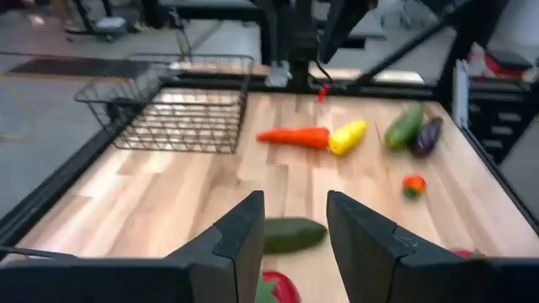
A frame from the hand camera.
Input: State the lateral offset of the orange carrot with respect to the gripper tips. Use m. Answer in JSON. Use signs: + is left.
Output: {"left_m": -0.060}
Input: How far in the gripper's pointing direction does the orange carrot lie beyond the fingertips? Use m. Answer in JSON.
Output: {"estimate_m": 0.407}
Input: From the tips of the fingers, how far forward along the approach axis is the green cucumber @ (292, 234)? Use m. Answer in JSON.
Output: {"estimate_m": 0.201}
